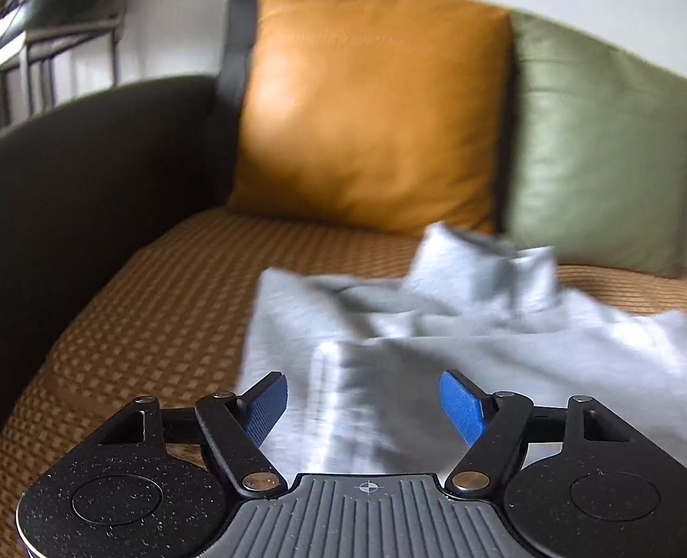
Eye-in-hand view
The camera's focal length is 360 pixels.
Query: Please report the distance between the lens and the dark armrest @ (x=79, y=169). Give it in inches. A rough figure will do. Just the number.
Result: 14
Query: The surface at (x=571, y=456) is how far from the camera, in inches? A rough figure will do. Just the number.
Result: 2
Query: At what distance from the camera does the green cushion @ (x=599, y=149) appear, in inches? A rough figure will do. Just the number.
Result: 16
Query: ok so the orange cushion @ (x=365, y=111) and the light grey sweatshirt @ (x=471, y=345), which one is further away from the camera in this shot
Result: orange cushion
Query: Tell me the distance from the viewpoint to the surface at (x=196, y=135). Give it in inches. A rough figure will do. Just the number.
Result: 23
